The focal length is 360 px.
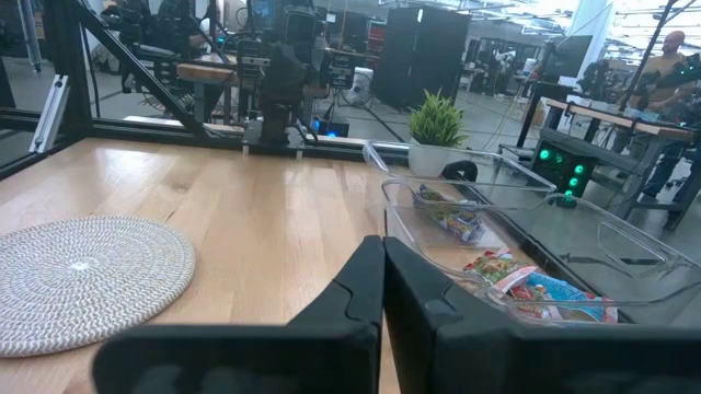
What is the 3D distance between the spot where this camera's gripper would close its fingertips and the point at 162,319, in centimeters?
26.4

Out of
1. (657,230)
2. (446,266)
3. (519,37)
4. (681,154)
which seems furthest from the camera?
(519,37)

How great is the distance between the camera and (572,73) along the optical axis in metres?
3.334

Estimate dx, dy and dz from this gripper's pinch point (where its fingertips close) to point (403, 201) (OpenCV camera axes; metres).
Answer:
(0.056, -0.012, 0.338)

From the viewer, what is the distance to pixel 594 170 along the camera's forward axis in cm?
296.7

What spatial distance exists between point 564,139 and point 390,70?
2.017 metres

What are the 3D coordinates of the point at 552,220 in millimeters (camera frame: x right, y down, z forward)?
(277, 33, 484)

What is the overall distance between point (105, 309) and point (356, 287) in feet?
1.003

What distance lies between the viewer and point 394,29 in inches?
159.37

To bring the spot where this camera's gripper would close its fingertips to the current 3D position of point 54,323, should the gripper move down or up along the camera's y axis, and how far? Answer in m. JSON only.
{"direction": "down", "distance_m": 0.078}

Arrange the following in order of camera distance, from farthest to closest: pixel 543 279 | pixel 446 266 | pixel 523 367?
1. pixel 446 266
2. pixel 543 279
3. pixel 523 367

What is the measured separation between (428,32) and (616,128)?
7.009 ft

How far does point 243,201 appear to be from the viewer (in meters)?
0.516

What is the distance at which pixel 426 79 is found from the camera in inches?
159.60

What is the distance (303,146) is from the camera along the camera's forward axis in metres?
0.735

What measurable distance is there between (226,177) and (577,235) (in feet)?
1.697

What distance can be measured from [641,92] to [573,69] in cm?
58.0

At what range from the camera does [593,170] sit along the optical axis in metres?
2.867

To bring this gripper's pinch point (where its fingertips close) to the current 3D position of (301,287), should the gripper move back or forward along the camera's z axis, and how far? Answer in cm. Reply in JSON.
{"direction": "forward", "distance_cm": 25.3}

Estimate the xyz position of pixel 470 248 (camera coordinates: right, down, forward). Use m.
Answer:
(0.165, 0.072, 0.488)

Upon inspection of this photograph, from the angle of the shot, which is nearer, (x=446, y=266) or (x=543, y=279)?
(x=543, y=279)

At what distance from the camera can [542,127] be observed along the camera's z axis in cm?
338.4

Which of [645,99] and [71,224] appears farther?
[645,99]

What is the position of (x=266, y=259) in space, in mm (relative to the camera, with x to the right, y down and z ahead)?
(-93, 70, 397)

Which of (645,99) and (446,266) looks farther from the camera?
(645,99)

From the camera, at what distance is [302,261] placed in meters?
0.406

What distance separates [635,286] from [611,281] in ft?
0.094
